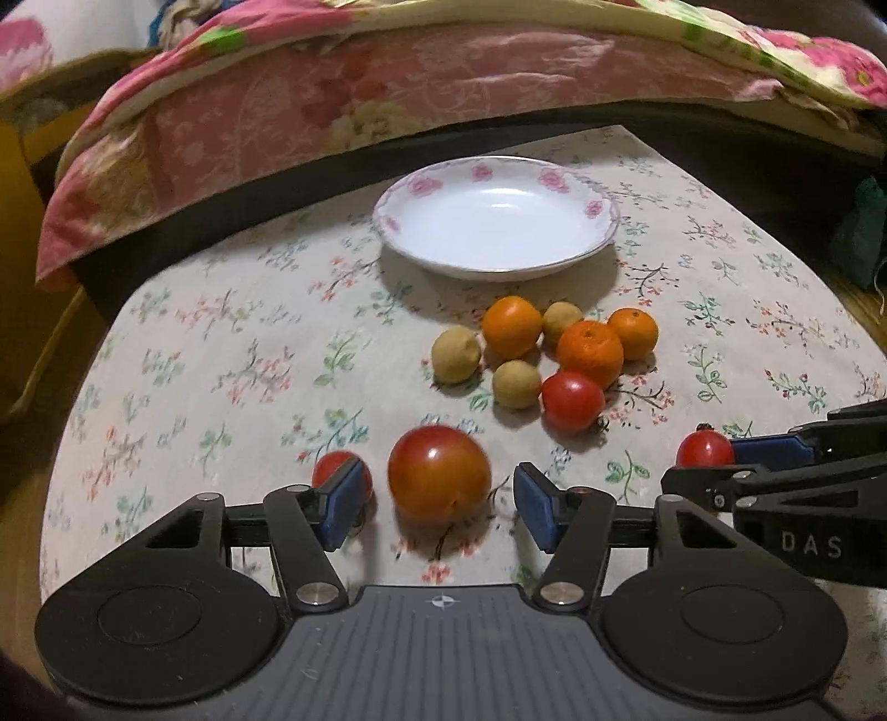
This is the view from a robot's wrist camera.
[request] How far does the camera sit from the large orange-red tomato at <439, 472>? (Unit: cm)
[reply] 15.5 centimeters from the camera.
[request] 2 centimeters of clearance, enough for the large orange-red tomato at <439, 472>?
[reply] no
